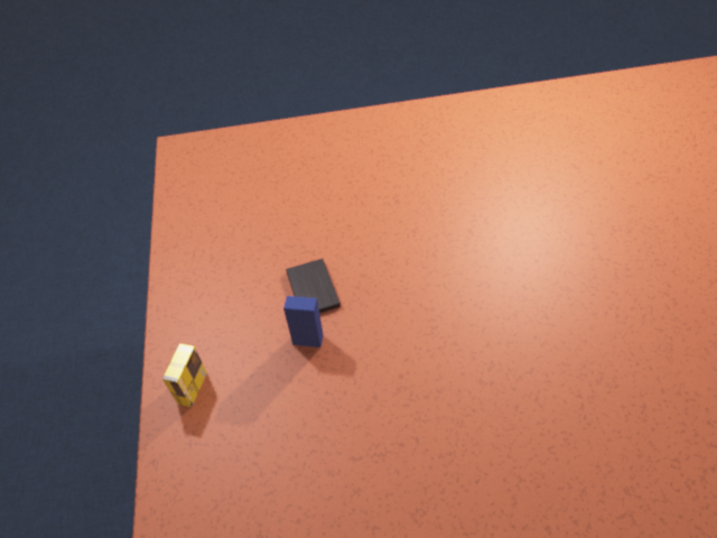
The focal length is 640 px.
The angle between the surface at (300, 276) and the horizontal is 0 deg.
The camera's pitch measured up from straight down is 39 deg.
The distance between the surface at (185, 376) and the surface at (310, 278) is 22.4 cm.
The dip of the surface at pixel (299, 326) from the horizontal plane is 90 deg.
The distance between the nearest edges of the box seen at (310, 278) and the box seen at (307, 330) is 2.2 cm.
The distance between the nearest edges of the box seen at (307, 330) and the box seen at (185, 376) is 11.4 cm.
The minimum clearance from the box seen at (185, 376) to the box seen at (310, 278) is 14.1 cm.
